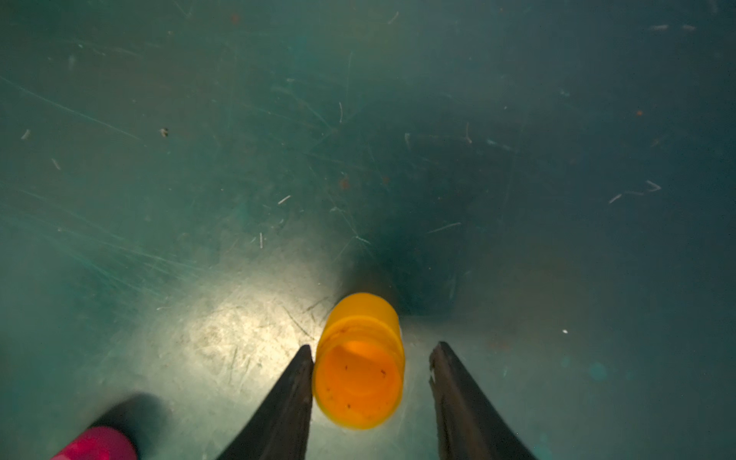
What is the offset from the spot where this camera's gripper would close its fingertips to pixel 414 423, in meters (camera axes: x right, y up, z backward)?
(0.021, -0.040, -0.026)

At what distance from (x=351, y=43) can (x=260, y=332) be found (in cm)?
12.5

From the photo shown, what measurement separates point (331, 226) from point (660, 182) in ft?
0.459

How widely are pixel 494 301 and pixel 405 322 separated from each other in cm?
4.0

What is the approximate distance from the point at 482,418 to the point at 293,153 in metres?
0.106

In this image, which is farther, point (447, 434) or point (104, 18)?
point (104, 18)

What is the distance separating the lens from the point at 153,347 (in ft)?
0.399

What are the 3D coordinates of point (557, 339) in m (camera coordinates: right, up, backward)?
(0.084, -0.052, -0.115)

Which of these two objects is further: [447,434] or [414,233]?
[414,233]

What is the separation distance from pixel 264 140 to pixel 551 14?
0.127 metres

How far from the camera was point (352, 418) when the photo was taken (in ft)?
0.270

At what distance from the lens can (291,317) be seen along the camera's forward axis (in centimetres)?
11.8

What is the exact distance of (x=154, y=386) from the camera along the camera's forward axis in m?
0.123

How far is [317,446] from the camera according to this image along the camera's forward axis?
0.405 feet

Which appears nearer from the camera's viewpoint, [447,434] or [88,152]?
[447,434]

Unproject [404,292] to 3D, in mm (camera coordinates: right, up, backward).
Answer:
(16, -32, -115)

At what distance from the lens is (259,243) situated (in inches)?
4.56

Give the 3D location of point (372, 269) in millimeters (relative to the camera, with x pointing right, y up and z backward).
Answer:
(1, -22, -115)

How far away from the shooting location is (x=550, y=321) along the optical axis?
0.376 feet

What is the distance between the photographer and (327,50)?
108 millimetres

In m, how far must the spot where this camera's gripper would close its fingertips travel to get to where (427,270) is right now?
0.042

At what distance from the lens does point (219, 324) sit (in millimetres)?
120

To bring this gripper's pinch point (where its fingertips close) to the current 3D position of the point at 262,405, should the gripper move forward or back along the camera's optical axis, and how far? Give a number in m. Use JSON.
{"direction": "back", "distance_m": 0.028}

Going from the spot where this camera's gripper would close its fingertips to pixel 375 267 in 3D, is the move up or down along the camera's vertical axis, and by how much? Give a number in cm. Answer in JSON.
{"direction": "up", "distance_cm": 2.9}

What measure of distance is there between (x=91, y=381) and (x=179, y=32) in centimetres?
15.7
